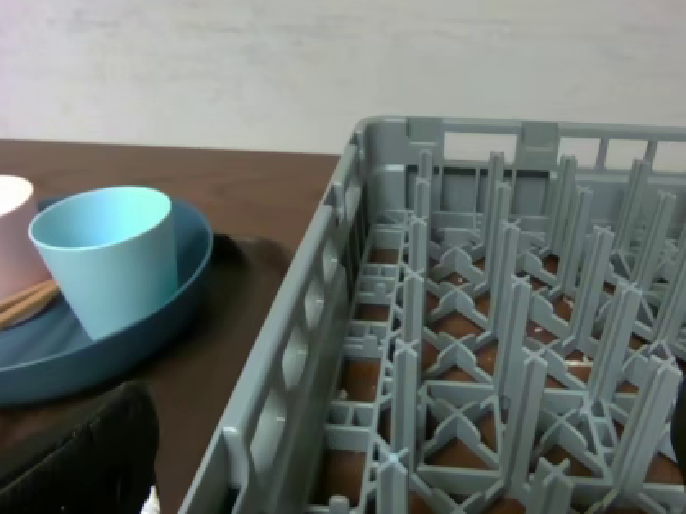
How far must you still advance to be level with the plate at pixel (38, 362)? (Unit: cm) To be level with the plate at pixel (38, 362), the gripper must still advance 14.4 cm.
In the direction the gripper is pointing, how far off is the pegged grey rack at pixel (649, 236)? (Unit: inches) Along the tool axis, the pegged grey rack at pixel (649, 236) sits beyond the tool tip by 11.1 in.
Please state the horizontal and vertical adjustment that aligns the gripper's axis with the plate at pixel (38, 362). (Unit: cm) In the tool frame, pointing the fingers straight at the plate at pixel (38, 362) calls for a shift of 18.7 cm to the left and 10.1 cm down.
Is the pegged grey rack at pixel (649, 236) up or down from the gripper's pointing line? For pointing at the pegged grey rack at pixel (649, 236), the required vertical shift in the gripper's own frame is down.
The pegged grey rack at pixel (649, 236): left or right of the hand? The pegged grey rack at pixel (649, 236) is positioned to the gripper's right.
